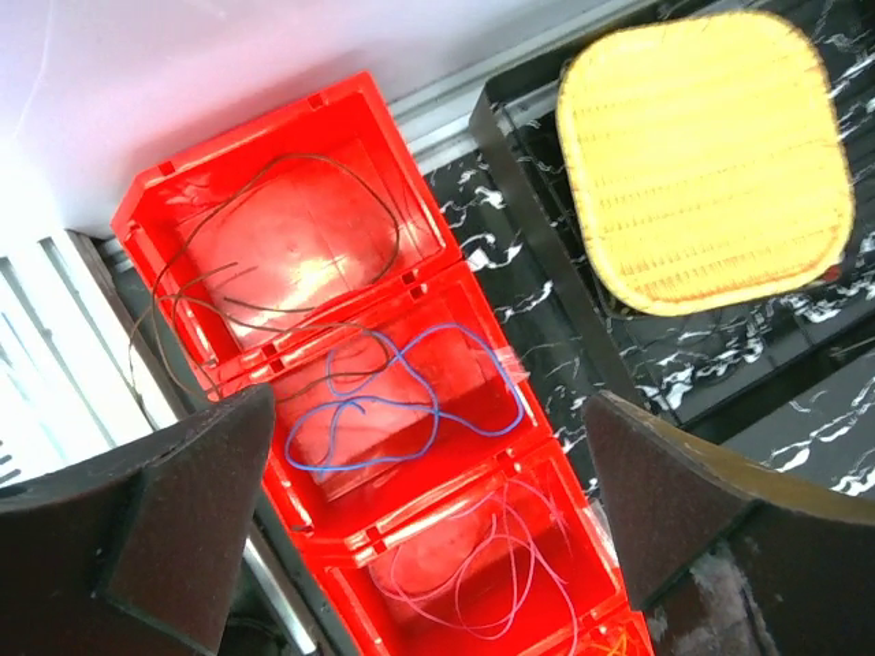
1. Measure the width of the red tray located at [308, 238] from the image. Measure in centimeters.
11.6
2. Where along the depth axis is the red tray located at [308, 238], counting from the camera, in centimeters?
37.0
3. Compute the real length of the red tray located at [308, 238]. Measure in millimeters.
175
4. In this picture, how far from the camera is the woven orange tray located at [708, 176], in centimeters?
38.1
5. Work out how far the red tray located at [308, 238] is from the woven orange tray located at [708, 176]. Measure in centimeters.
28.9
